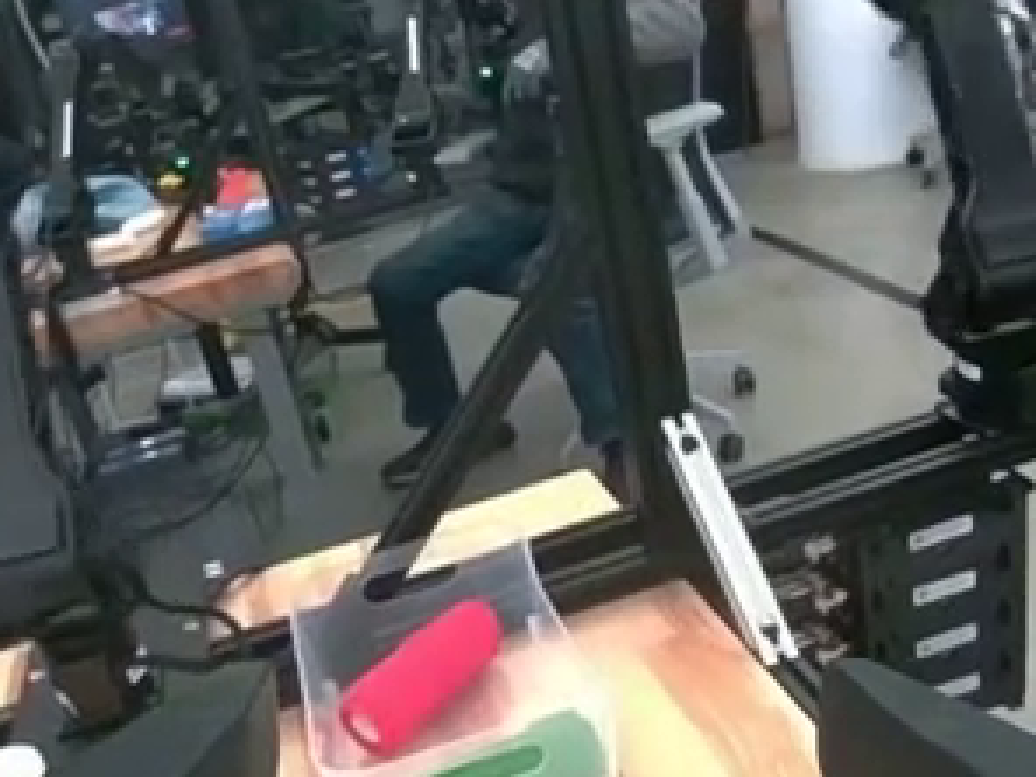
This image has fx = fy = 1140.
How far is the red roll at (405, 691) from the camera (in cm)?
66.0
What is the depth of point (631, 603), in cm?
71.3
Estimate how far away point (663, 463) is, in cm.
69.8
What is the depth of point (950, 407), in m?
0.788
